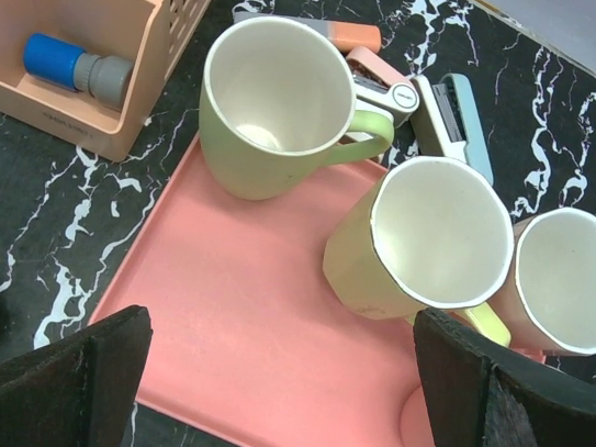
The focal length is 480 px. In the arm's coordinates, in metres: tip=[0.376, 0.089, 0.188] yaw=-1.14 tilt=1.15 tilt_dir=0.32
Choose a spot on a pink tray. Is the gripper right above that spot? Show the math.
Pink tray: pixel (288, 376)
Where the gripper would land: (222, 355)
Offset right in the image: about 0.044 m
Offset up in the image: about -0.012 m
Image right, in the arm's axes = (cos(yaw), sin(yaw)) = (cos(-1.14), sin(-1.14)) = (0.418, -0.909)
Image up, in the arm's axes = (-sin(yaw), cos(yaw)) = (0.909, 0.418)
Move = offset right * image right + offset up * image up = 0.044 * (0.418, -0.909) + (-0.012) * (0.909, 0.418) = (0.007, -0.045) m
Target = tip + move = (0.376, 0.089) + (0.007, -0.045) = (0.383, 0.044) m
Distance to move = sqrt(0.007^2 + (-0.045)^2) = 0.046 m
Lined up (within 0.02 m)? 0.046 >= 0.02, so no
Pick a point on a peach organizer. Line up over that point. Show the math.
Peach organizer: pixel (136, 25)
Where the gripper would land: (222, 355)
Offset right in the image: about -0.064 m
Offset up in the image: about 0.184 m
Image right, in the arm's axes = (cos(yaw), sin(yaw)) = (cos(-1.14), sin(-1.14)) = (0.418, -0.909)
Image up, in the arm's axes = (-sin(yaw), cos(yaw)) = (0.909, 0.418)
Move = offset right * image right + offset up * image up = -0.064 * (0.418, -0.909) + 0.184 * (0.909, 0.418) = (0.141, 0.135) m
Target = tip + move = (0.376, 0.089) + (0.141, 0.135) = (0.517, 0.224) m
Distance to move = sqrt(0.141^2 + 0.135^2) = 0.195 m
Lined up already (within 0.02 m)? 0.195 >= 0.02, so no
